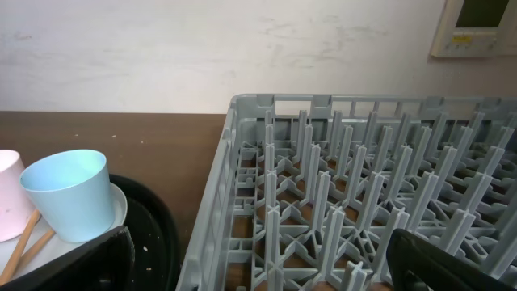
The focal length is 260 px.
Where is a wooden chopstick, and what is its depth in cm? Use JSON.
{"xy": [24, 241], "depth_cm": 25.4}
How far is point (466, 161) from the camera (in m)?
0.42
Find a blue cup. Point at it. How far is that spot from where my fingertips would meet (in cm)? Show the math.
Where the fingertips would meet: at (255, 241), depth ≈ 9.5 cm
Blue cup: at (81, 217), depth ≈ 27.1 cm
Forward = object depth - fingertip depth = 27.1 - 9.5 = 17.6 cm
Right of the fingertips ≈ -18.2 cm
Down from the fingertips ≈ 4.1 cm
Total distance = √(forward² + right² + down²) = √(17.6² + (-18.2)² + 4.1²) = 25.6 cm
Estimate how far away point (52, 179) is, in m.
0.29
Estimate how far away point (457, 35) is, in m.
0.52
